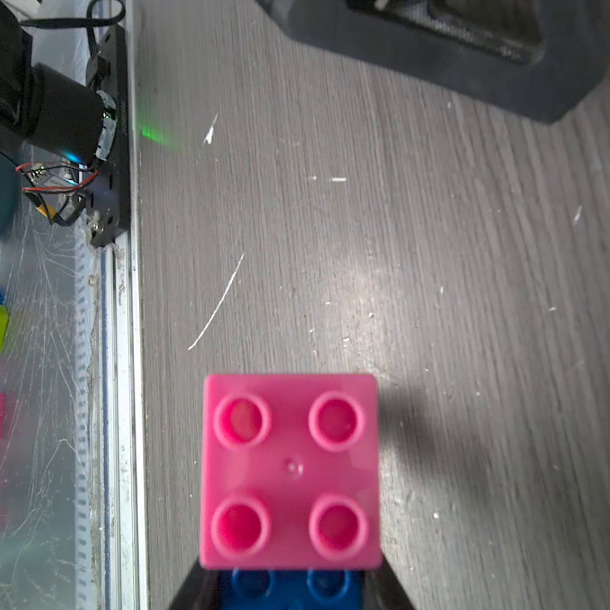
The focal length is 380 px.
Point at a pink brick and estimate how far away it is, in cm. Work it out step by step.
Pixel: (291, 480)
Edges: (202, 472), (378, 472)
Span in the image = 378 - 202 = 176 px
Physical span ≈ 3.3 cm
Distance = focal length * physical span / span in the image = 380 * 3.3 / 176 = 7.1 cm
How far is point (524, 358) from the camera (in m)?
0.137
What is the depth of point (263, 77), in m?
0.236
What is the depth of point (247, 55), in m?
0.247
